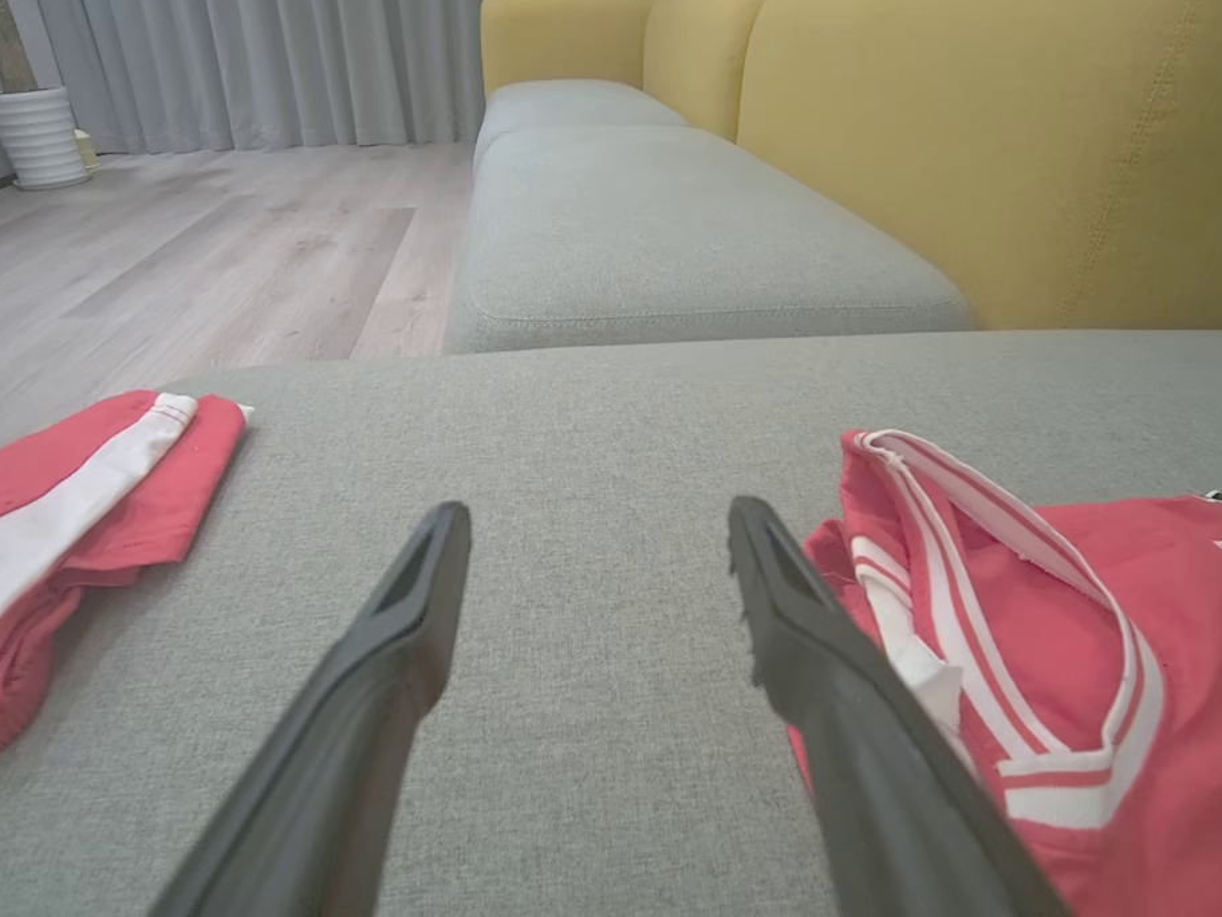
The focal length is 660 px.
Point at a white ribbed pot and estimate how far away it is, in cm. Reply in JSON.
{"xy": [35, 134], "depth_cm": 254.8}
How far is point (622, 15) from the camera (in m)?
2.440
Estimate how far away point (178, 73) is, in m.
3.150
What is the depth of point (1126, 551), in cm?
23.7
